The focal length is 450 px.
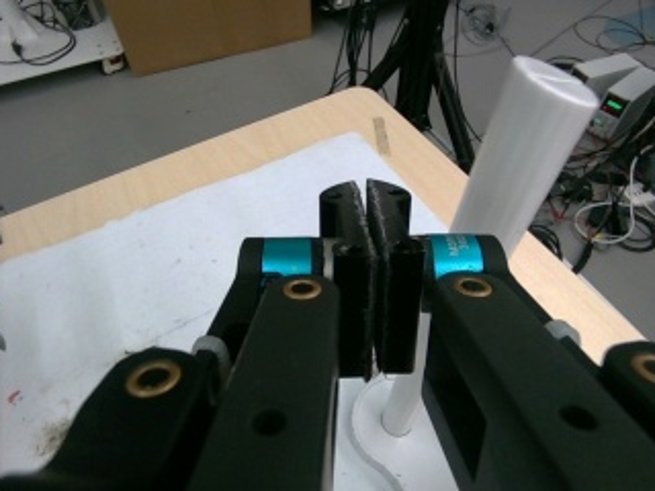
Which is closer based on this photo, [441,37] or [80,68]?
[441,37]

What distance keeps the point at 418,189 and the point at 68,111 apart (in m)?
1.560

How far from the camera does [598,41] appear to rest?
1.799m

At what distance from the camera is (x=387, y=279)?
89 millimetres

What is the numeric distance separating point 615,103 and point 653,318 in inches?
26.36

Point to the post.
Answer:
(525, 144)

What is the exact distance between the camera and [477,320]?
66 millimetres

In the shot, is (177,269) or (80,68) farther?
(80,68)

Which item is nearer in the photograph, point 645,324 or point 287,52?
point 645,324

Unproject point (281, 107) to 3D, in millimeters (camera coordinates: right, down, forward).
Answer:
(-161, -483, 1554)

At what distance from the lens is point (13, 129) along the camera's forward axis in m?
1.504

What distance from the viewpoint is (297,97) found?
1584mm

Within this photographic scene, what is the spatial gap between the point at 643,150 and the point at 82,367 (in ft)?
4.823

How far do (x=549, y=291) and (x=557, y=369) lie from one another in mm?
356

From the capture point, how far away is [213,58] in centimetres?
173.7

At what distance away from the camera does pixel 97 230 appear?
40.4cm

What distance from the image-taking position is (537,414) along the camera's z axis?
4.9 centimetres

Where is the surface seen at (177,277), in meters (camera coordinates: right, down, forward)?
(-0.126, 0.027, 0.372)
